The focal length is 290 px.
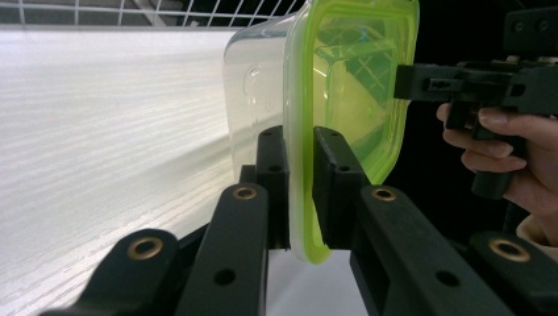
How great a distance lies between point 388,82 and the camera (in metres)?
0.212

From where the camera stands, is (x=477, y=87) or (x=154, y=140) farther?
(x=154, y=140)

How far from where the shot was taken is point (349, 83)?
196mm

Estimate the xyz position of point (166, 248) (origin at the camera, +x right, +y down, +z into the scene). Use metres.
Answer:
(-0.023, 0.019, 0.059)

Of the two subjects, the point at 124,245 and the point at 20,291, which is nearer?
the point at 124,245

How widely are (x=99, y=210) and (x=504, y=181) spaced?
0.382m

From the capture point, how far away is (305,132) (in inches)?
4.14

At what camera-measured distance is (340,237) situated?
89 millimetres

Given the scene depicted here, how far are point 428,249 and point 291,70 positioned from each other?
0.071 metres

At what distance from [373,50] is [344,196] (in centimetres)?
14.6

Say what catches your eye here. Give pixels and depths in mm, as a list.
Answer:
- container [349, 79]: 195 mm

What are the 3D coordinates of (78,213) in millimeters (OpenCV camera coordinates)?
(-200, 55, 282)

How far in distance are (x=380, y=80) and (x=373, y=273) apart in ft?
0.547

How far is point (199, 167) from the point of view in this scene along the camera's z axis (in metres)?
0.384

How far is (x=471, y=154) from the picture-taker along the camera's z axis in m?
0.246

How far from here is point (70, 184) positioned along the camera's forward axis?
29.2cm

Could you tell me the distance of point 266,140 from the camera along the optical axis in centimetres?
10.4
